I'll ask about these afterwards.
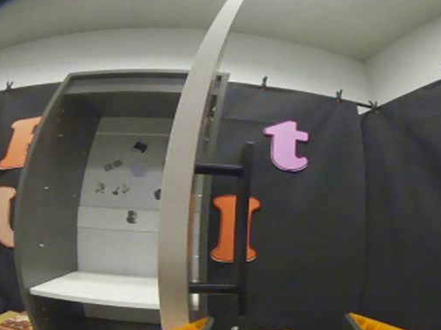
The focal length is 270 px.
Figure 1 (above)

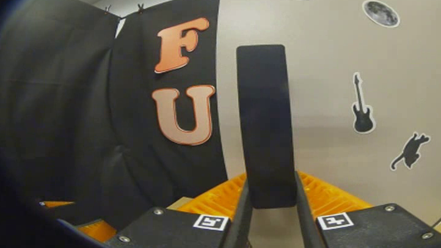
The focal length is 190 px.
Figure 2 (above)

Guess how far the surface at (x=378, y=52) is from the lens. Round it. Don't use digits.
Eleven centimetres.
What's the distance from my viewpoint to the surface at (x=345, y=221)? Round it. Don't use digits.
Six centimetres.
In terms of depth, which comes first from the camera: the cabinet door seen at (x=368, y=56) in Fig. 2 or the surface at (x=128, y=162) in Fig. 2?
The cabinet door seen at (x=368, y=56) in Fig. 2.
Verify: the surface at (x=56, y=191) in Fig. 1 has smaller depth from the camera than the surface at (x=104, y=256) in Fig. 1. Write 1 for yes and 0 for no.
1
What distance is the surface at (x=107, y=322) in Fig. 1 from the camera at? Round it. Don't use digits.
Sixty-four centimetres.
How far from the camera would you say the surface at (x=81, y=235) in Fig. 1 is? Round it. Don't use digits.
Seventy-four centimetres.
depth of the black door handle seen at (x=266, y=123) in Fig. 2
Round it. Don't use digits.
Twelve centimetres.
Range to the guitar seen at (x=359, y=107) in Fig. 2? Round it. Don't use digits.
Thirteen centimetres.
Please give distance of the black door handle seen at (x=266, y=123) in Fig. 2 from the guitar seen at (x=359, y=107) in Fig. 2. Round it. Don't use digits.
Nine centimetres.
